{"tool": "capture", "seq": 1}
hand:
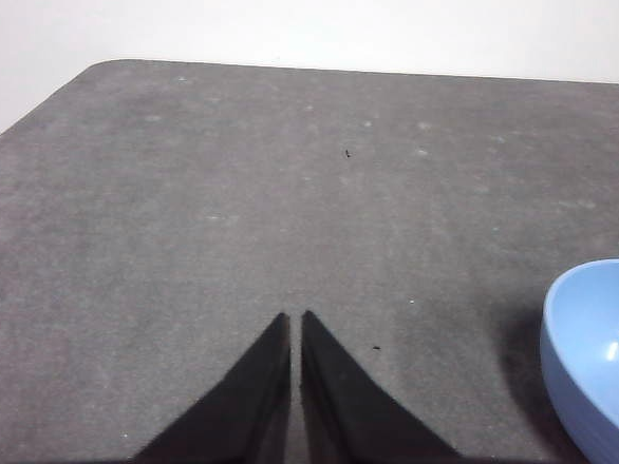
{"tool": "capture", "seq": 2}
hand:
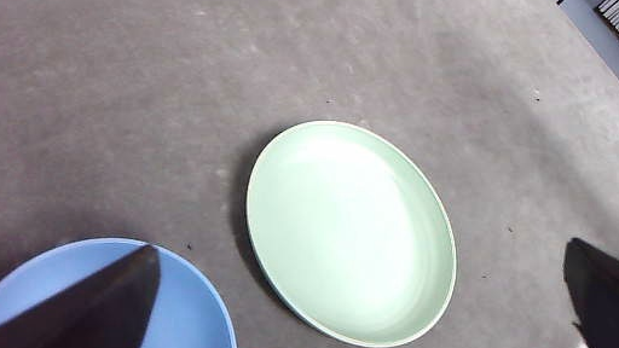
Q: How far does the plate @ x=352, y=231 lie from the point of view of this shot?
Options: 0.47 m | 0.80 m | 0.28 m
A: 0.47 m
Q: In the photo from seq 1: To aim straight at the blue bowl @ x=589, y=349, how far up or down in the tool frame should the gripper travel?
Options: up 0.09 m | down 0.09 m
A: down 0.09 m
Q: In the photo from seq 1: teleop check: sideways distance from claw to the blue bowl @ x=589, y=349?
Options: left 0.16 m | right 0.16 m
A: right 0.16 m
